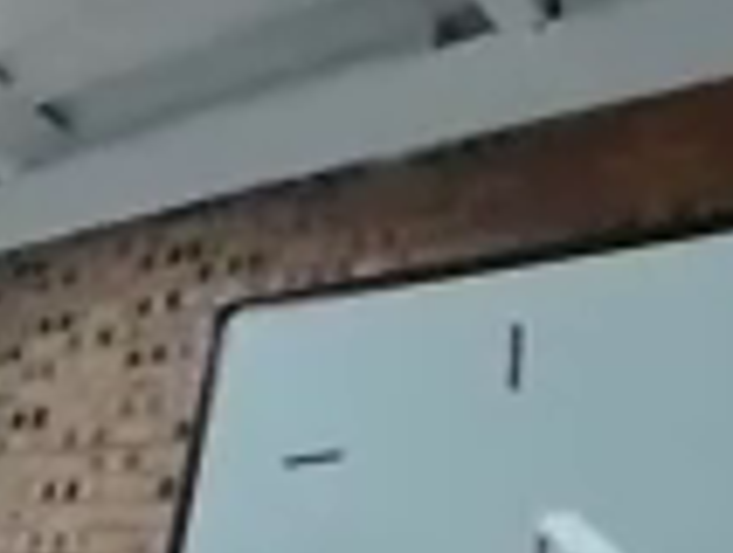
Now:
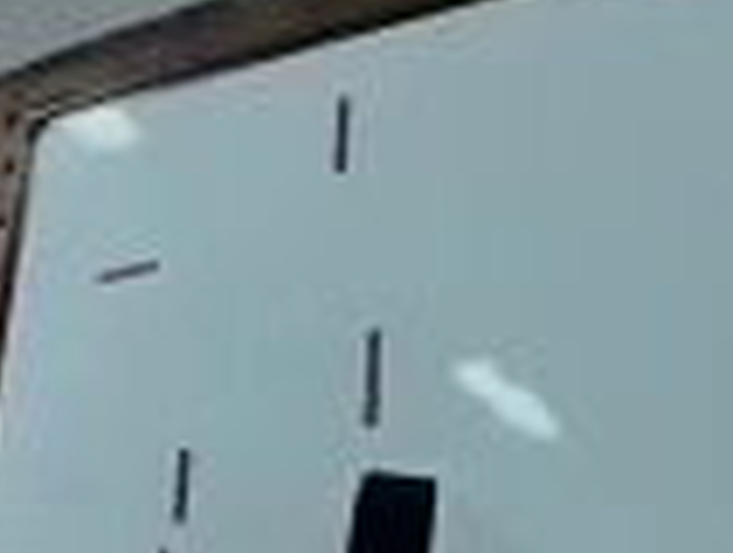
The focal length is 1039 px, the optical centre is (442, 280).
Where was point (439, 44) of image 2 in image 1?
[602, 285]
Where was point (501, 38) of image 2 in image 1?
[658, 284]
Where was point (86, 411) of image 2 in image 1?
out of view
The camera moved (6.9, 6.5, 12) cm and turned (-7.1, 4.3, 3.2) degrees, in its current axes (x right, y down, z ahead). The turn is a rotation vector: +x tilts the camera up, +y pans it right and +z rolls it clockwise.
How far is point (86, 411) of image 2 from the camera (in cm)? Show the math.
In image 1: out of view, so can't triangulate
Estimated depth ≈ 79.6 cm
